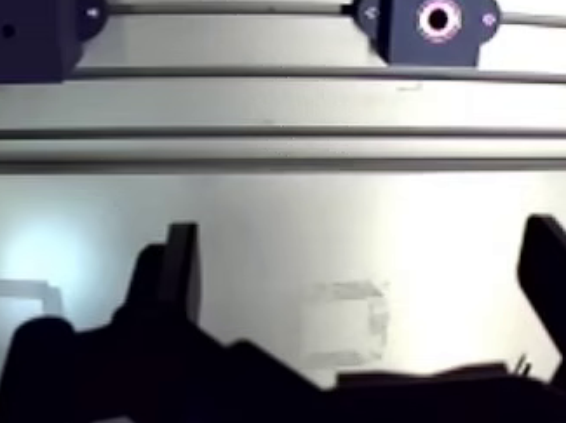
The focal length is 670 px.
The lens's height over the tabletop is 50.3 cm.
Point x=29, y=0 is 7.0 cm above the tabletop.
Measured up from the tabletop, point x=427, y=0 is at 2.4 cm.
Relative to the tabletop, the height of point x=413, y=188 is 0.0 cm.
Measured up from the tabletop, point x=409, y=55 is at 2.4 cm.
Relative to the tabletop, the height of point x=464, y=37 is 2.3 cm.
